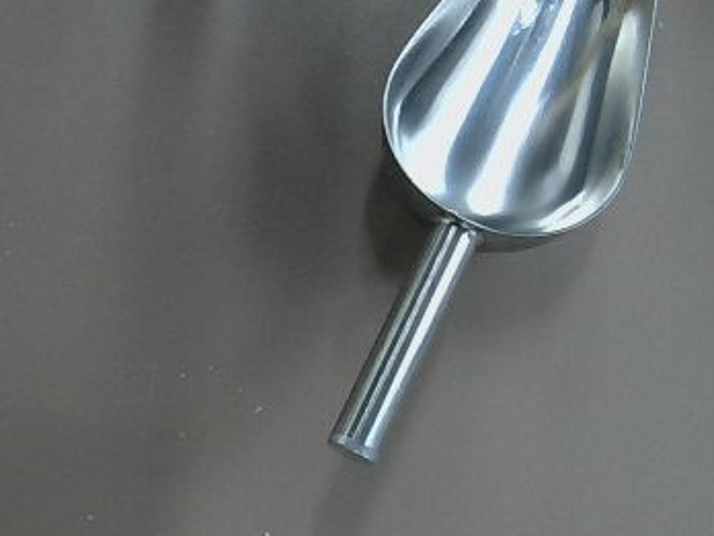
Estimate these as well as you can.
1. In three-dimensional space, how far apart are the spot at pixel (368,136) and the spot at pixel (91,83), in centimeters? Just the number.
11.8
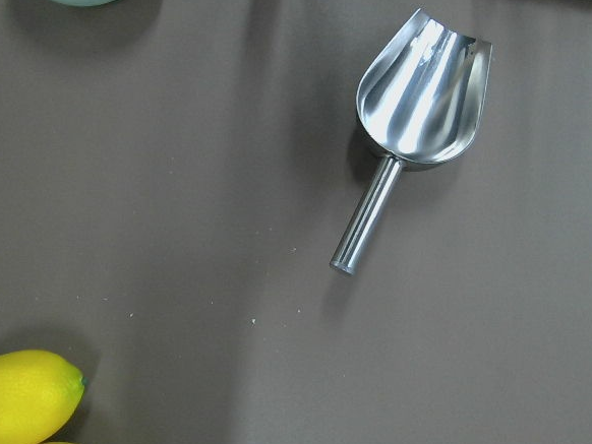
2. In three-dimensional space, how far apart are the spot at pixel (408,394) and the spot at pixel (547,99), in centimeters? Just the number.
27.5
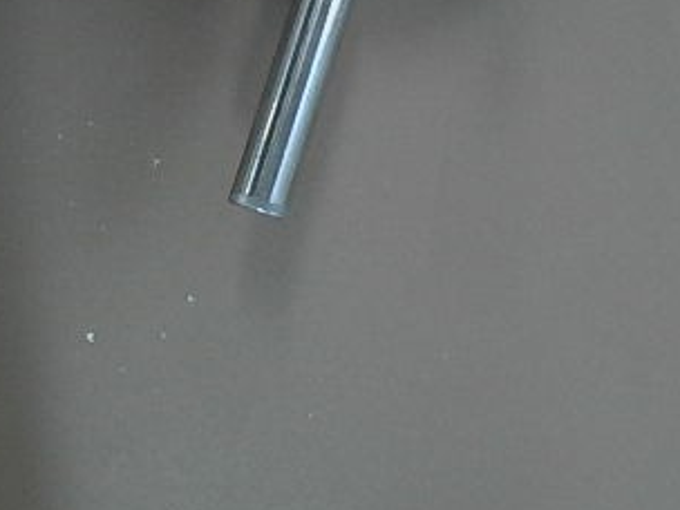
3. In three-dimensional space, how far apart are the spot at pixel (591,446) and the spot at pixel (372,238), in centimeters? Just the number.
11.7
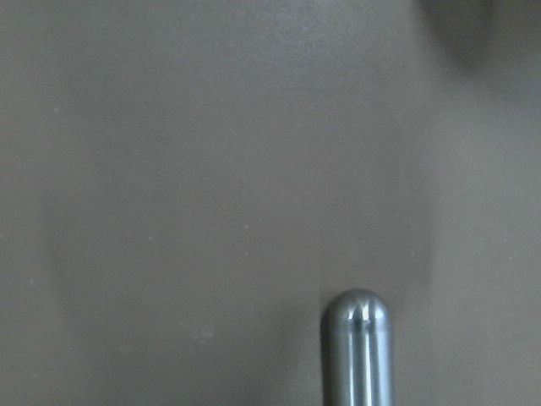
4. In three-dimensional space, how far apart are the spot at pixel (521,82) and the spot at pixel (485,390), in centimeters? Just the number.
13.7
